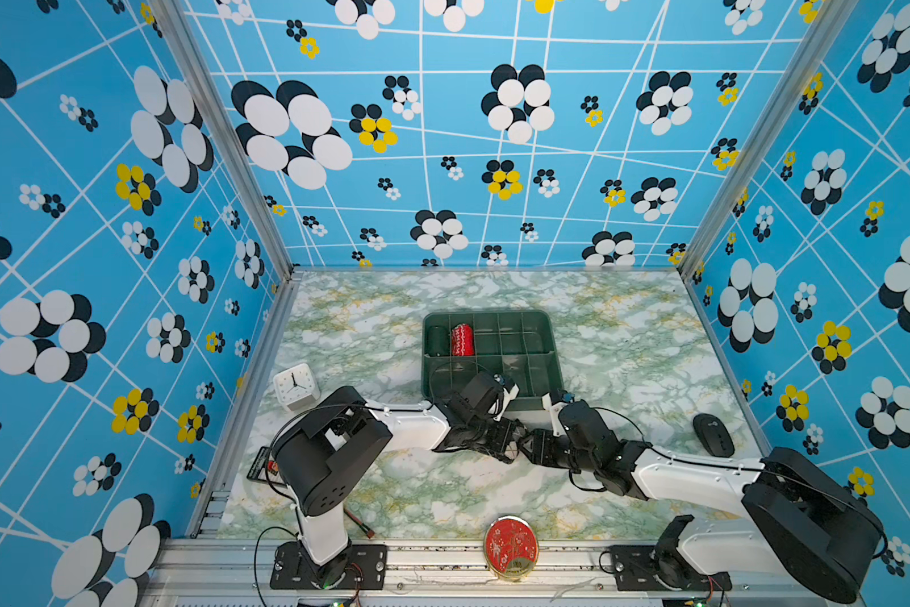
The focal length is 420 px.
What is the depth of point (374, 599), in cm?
72.7
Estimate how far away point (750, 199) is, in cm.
99.4
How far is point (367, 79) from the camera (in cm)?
86.4
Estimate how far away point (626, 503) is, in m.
0.82
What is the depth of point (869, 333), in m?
0.71
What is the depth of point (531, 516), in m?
0.81
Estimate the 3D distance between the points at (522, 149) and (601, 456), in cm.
69.2
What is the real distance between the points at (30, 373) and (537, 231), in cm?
103.6
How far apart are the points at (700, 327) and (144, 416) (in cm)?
124.5
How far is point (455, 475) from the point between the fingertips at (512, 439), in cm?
14.2
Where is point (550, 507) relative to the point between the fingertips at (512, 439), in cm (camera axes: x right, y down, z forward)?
6.5, 11.0, -7.5
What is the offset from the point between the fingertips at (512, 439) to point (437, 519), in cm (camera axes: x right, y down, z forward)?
-15.7, 12.8, -8.7
